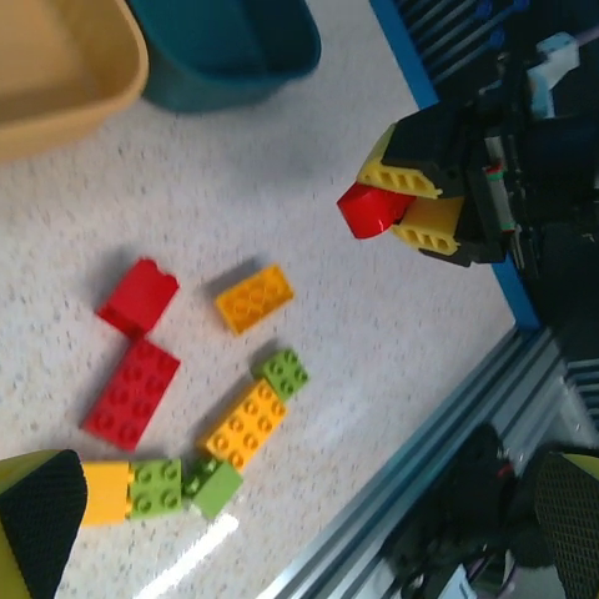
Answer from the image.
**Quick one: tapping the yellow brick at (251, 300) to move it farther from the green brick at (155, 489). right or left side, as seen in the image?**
left

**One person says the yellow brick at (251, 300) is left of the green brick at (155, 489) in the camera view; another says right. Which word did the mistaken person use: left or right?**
left

